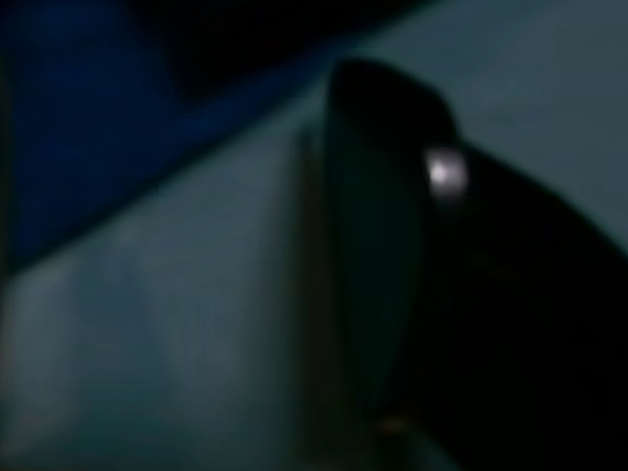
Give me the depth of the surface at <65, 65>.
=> 13.4 centimeters.
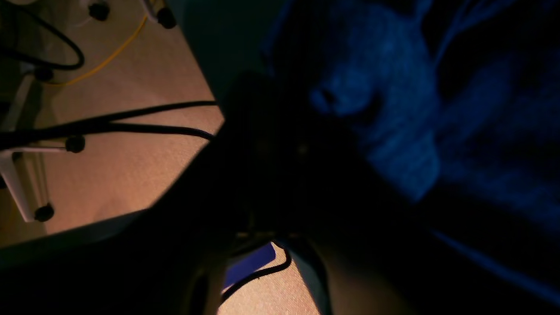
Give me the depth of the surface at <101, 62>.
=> 144.8 centimeters.
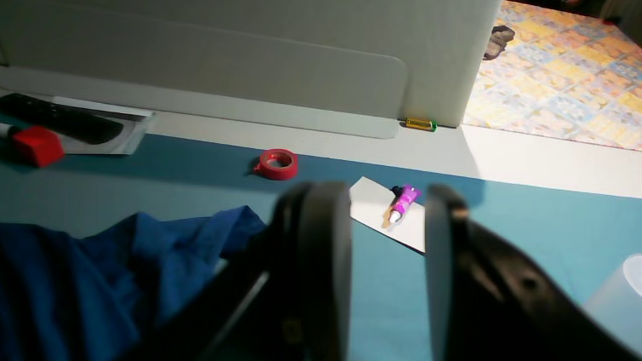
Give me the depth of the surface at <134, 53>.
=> 70.8 centimeters.
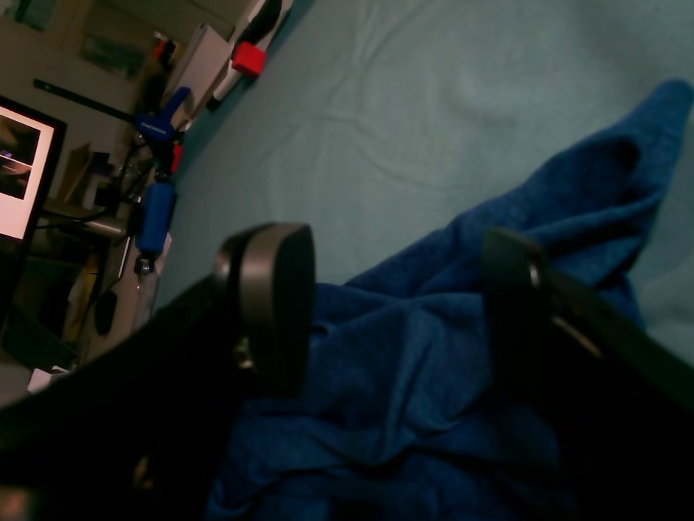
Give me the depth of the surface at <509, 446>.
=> 13.6 centimeters.
